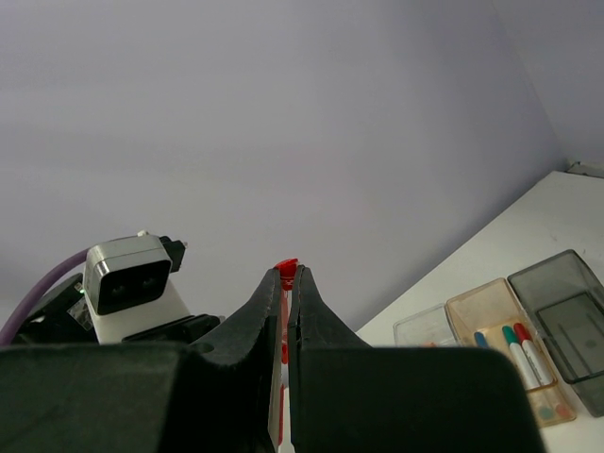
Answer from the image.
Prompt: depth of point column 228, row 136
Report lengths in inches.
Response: 22.5 in, roughly.

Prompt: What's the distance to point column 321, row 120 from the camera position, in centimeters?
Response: Estimated at 59.2 cm.

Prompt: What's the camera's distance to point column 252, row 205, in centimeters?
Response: Somewhere near 61.0 cm.

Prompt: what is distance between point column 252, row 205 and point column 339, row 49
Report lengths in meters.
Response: About 0.276 m apart.

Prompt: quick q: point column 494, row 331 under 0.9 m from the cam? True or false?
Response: True

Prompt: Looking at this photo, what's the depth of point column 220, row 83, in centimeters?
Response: It's 54.9 cm away.

